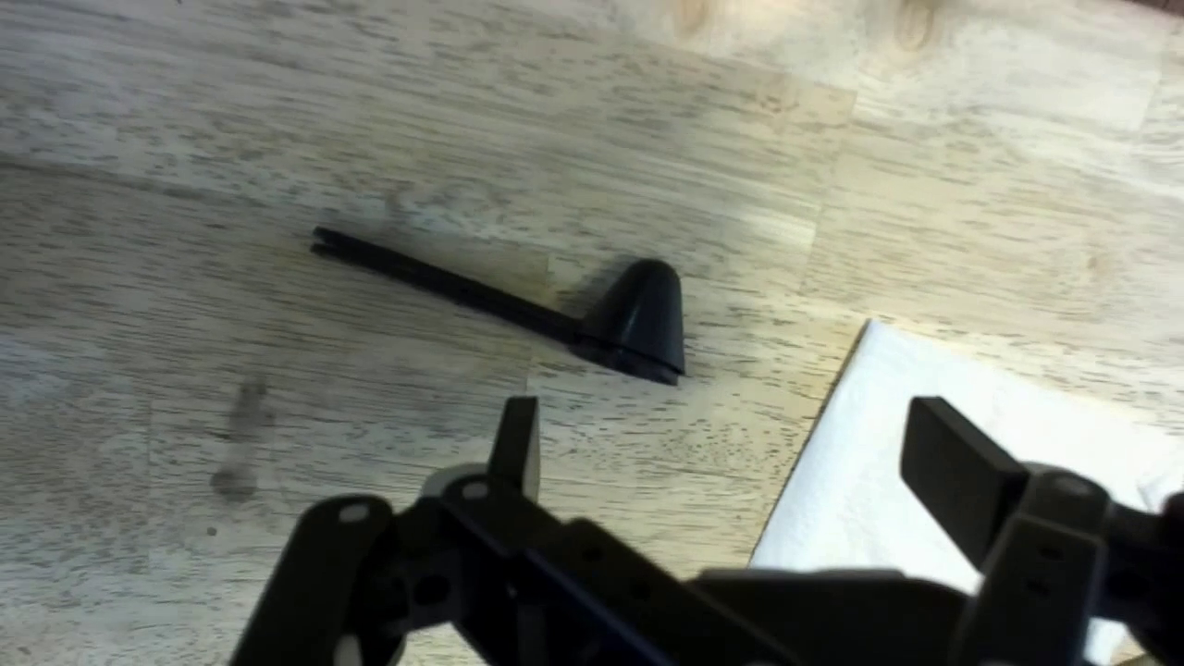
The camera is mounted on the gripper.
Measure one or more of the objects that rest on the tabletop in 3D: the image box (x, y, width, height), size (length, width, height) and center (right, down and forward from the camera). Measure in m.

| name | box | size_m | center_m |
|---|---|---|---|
| black plastic part | [312, 227, 372, 159] | [0.110, 0.033, 0.022] | [-0.026, -0.011, 0.198] |

